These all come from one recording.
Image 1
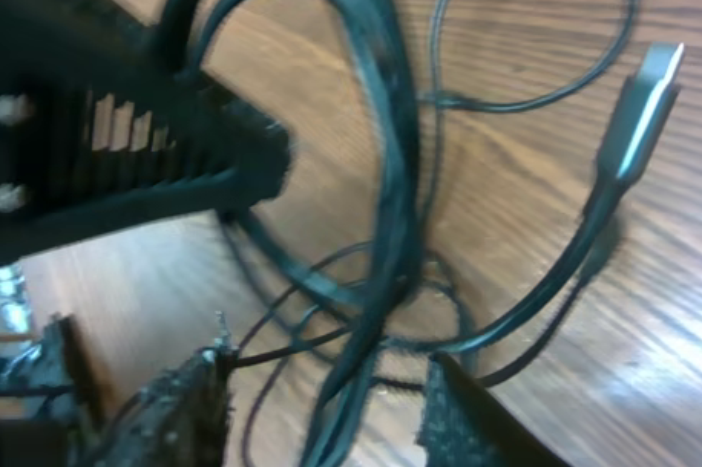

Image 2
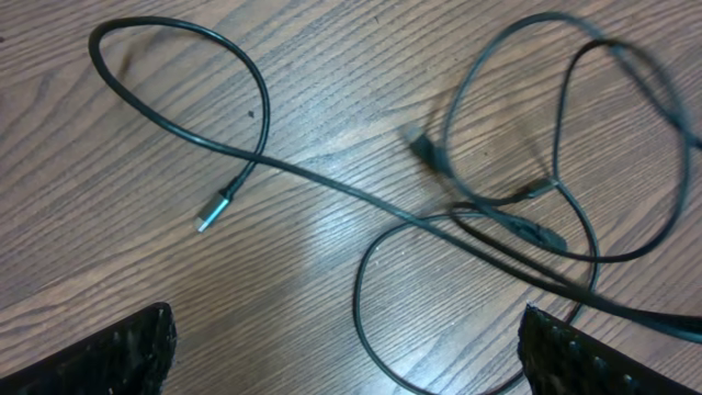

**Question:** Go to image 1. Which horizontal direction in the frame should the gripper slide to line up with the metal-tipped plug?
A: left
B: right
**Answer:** B

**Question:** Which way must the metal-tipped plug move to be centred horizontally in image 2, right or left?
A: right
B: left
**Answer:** A

